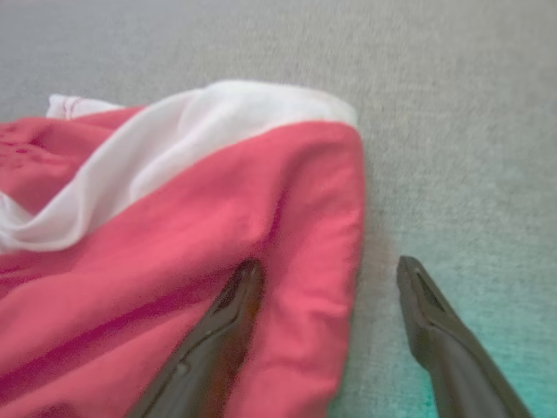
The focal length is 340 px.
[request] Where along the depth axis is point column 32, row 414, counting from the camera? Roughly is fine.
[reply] 8 cm.
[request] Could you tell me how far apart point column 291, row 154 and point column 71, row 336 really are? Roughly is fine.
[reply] 7 cm.
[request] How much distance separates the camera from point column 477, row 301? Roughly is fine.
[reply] 9 cm.
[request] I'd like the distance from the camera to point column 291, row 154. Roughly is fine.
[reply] 10 cm.
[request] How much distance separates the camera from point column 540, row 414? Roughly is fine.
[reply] 7 cm.
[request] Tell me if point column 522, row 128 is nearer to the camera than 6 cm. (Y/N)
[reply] N.
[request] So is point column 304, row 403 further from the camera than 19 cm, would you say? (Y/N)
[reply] N.
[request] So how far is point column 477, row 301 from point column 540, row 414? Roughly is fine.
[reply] 3 cm.
